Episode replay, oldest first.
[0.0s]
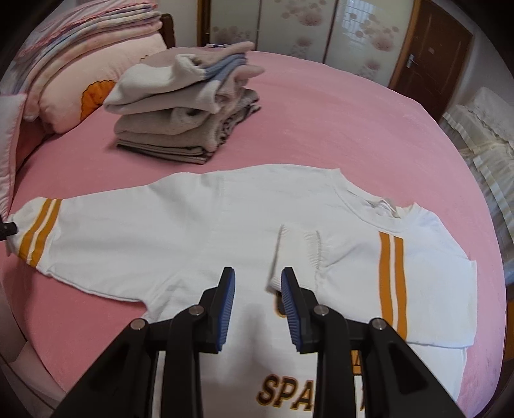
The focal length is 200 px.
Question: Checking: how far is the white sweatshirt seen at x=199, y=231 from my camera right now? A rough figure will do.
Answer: ~22 cm.

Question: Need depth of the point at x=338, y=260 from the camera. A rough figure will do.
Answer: ~21 cm.

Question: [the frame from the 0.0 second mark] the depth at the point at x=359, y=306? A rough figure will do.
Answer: ~18 cm.

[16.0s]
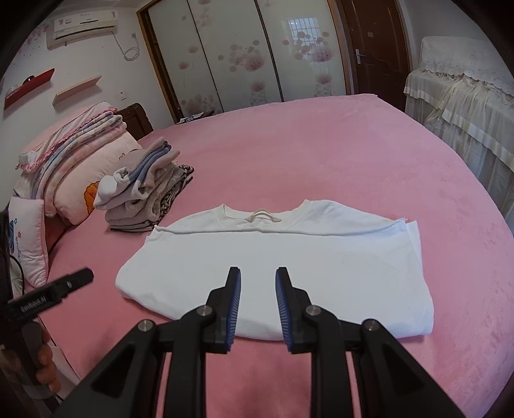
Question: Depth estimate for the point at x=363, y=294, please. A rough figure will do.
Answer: ~21 cm.

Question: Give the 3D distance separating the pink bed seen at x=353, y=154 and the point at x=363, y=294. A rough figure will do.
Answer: ~39 cm.

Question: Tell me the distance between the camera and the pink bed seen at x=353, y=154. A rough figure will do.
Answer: ~47 cm.

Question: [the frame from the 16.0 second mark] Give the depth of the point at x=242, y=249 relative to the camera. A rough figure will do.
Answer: ~33 cm.

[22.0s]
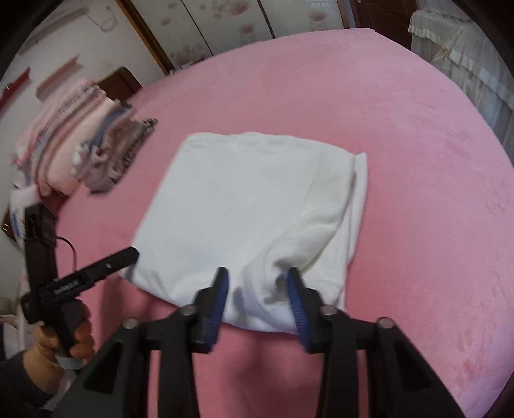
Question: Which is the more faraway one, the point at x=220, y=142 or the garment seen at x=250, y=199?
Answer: The point at x=220, y=142.

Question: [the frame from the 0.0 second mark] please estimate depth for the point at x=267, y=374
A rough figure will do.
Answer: ~14 cm.

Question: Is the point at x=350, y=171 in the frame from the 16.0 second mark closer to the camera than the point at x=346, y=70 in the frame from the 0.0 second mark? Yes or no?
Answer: Yes.

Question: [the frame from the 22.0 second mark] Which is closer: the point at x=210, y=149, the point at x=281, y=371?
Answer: The point at x=281, y=371.

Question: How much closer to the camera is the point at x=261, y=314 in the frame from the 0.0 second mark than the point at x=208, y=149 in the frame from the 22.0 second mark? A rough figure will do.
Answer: 6 cm.

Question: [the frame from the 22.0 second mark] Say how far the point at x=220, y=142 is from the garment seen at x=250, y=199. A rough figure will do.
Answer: ~11 cm.

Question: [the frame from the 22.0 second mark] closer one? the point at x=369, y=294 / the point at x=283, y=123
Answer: The point at x=369, y=294.

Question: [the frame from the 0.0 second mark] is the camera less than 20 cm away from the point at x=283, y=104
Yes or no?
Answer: No.

